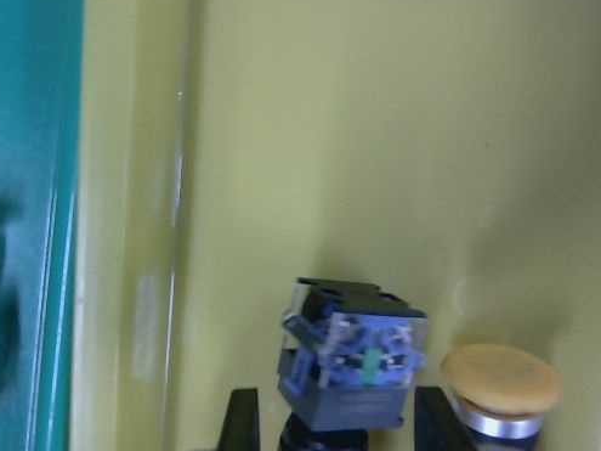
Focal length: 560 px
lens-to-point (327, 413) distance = 15.4 cm
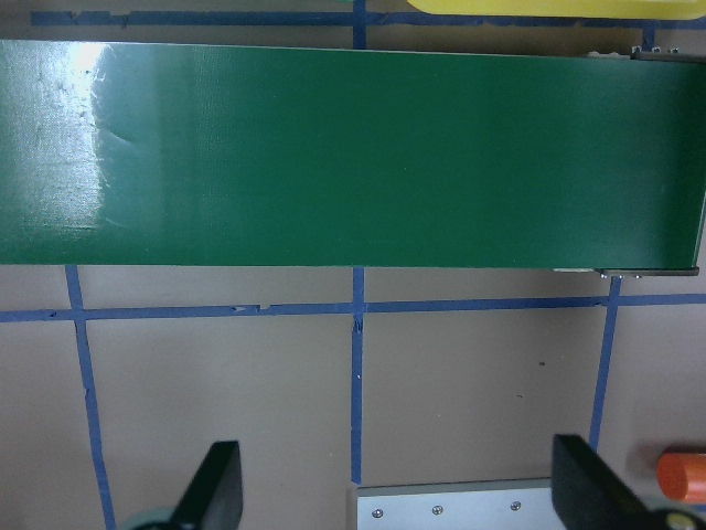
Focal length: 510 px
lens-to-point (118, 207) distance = 35.6 cm
